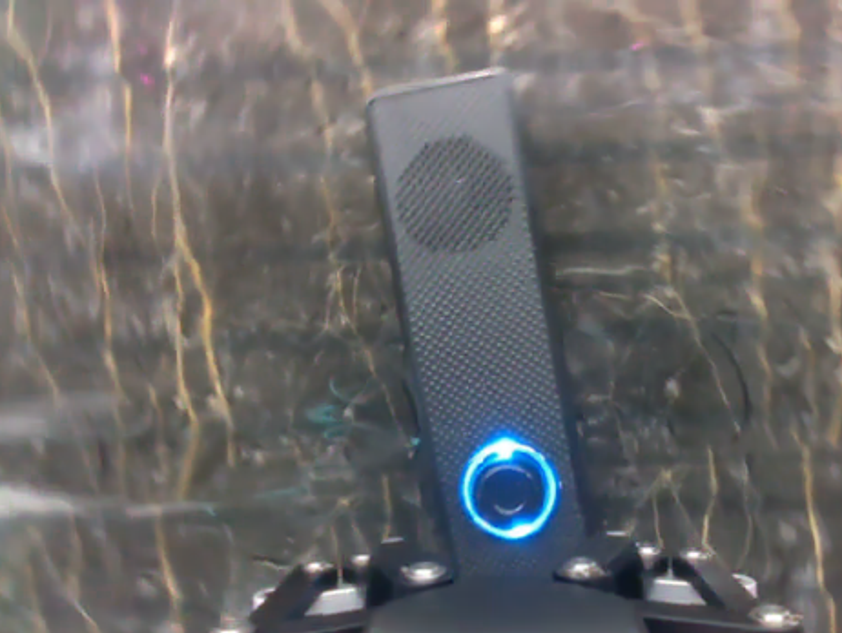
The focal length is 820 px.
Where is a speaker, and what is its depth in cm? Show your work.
Location: (498, 435)
Edge pixels: (408, 342), (551, 318)
Apparent size = √((551 - 408)² + (342 - 318)²) = 145 px
True size ≈ 5.6 cm
Depth = focal length · true size / apparent size = 820 · 5.6 / 145 = 31.7 cm
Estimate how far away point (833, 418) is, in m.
0.362
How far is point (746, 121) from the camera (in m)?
0.357
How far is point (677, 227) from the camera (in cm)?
36.1
